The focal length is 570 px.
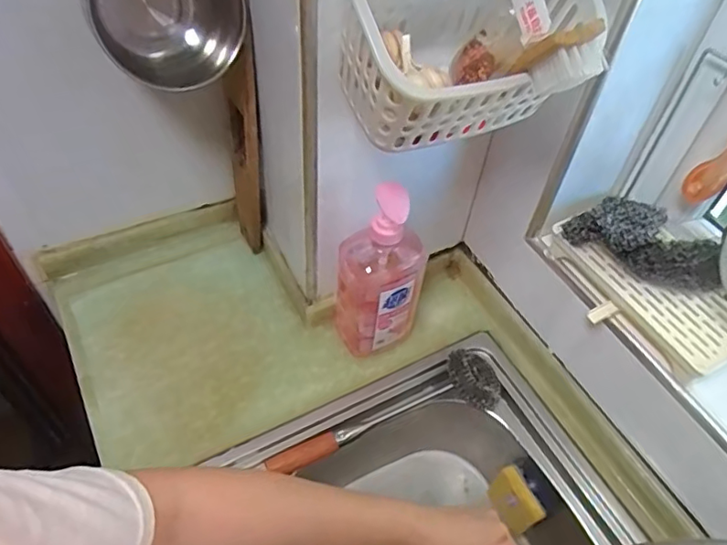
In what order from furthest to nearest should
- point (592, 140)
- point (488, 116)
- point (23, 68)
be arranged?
1. point (23, 68)
2. point (592, 140)
3. point (488, 116)

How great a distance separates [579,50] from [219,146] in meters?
0.59

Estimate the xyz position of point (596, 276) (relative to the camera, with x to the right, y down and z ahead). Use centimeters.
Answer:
(25.7, 0.5, 62.4)

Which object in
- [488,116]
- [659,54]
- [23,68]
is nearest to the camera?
[488,116]

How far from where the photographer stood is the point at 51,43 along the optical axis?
632 mm

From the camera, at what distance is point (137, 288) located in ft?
2.73

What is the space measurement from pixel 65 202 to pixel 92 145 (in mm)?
146

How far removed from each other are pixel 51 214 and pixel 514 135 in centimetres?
72.0

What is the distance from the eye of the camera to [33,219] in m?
0.93

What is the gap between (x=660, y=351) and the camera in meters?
0.58

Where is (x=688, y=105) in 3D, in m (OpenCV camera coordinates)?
(0.335, -0.172, 0.581)

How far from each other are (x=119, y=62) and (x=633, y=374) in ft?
2.73

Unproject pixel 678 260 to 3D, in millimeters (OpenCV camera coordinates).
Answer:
(322, -13, 578)

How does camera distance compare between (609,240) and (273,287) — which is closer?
(609,240)

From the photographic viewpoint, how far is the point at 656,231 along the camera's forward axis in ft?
2.02

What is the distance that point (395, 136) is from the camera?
1.514 ft

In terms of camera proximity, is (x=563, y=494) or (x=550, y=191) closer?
(x=550, y=191)

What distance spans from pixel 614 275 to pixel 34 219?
2.824 ft

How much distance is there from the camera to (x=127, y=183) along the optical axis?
0.89 metres

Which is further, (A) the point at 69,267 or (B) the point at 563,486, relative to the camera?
(A) the point at 69,267

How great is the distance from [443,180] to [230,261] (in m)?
0.35

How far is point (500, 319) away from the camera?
793 millimetres

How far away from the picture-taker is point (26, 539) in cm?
27.5
